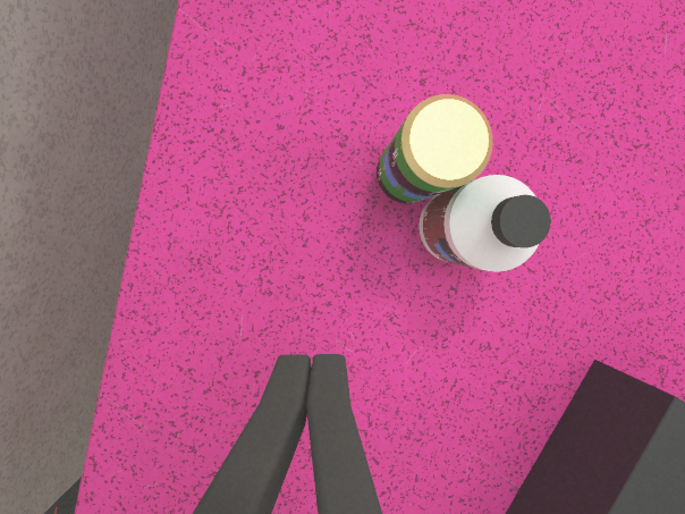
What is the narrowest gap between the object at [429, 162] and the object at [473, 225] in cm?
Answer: 0.4cm
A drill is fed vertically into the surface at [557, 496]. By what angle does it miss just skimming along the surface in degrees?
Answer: 0°
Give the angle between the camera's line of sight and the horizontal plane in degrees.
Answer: 87°
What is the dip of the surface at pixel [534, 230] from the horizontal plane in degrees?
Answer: 0°
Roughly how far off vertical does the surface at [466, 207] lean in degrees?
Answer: 35°
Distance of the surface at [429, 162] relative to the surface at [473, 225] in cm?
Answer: 5.3cm
